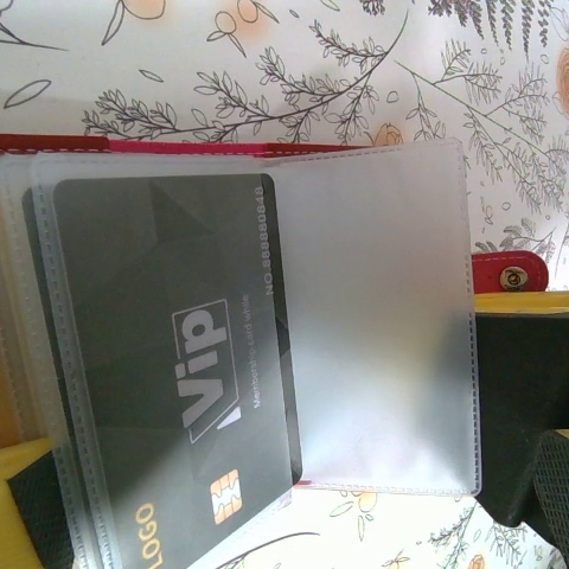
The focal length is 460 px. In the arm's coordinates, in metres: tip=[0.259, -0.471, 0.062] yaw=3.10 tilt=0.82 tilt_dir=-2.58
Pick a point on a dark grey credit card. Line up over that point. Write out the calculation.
Dark grey credit card: pixel (161, 356)
Spot straight below the gripper: (255, 428)
Offset right in the picture: about -0.025 m
Offset up in the picture: about 0.022 m
Picture right, in the arm's axes = (cos(yaw), sin(yaw)) = (cos(3.10), sin(3.10)) = (-0.999, 0.042)
Picture up, in the arm's axes = (-sin(yaw), cos(yaw)) = (-0.042, -0.999)
Move = offset right * picture right + offset up * picture up = -0.025 * (-0.999, 0.042) + 0.022 * (-0.042, -0.999) = (0.024, -0.023) m
Goal = tip + move = (0.259, -0.471) + (0.024, -0.023) = (0.283, -0.494) m
Length of the move = sqrt(0.024^2 + (-0.023)^2) = 0.033 m
Already lined up (within 0.02 m)? 0.033 >= 0.02, so no
